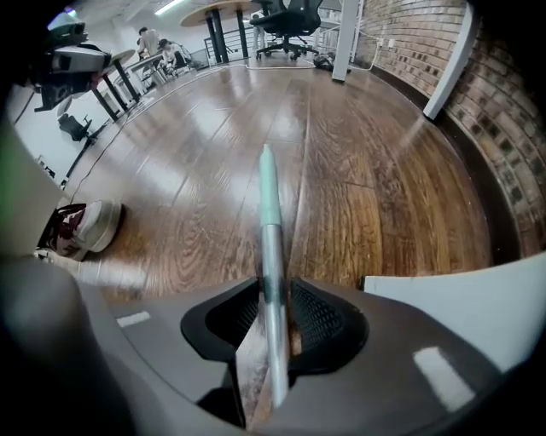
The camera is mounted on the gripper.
what depth is the point at (204, 157) at
1) 186 mm
2) 55 mm
3) 341 mm
4) 101 mm
1
Given 270 mm, is the metal handle at (269, 205) nearer the camera than that?
1) No
2) Yes
2
I want the depth gap: how far behind the point at (220, 255) is the point at (194, 142)?
1) 21 mm
2) 33 mm
3) 52 mm
4) 82 mm
4
How much distance separates the camera from the point at (247, 243)?
1) 282 mm
2) 129 mm
2
What distance is the point at (229, 274) from the camera at?
1) 168 mm
2) 118 mm
2
What's the camera depth reading for the point at (243, 209)?
1) 286 mm
2) 74 mm
3) 38 mm
4) 146 mm
4
How much distance separates the camera from the point at (293, 268)?
1) 31 mm
2) 117 mm
3) 60 mm
2
